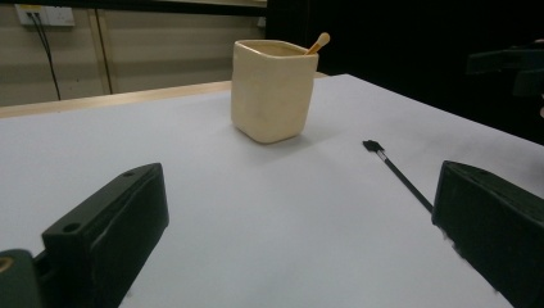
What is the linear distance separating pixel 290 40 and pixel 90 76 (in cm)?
99.1

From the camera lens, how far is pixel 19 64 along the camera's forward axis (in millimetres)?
1096

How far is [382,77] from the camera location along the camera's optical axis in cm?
116.8

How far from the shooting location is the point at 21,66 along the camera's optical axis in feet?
3.605

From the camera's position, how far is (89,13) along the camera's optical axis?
1.180m

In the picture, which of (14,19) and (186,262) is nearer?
(186,262)

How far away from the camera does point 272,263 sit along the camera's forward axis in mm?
206

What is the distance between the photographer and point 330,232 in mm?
240

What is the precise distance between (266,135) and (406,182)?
0.171m

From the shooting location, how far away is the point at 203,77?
1.712 meters

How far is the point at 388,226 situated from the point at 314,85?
398 mm

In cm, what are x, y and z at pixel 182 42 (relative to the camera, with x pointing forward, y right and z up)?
(152.3, -49.2, 61.2)

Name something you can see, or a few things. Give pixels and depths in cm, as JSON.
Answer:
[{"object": "pale stick", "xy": [318, 44], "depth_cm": 32.3}]

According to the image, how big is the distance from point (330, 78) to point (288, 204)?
46.3 cm

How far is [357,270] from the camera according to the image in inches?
8.30

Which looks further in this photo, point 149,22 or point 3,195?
point 149,22

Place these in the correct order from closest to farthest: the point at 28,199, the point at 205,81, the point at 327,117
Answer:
the point at 28,199 < the point at 327,117 < the point at 205,81

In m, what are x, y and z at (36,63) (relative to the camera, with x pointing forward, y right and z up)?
(1.128, -0.964, 0.371)
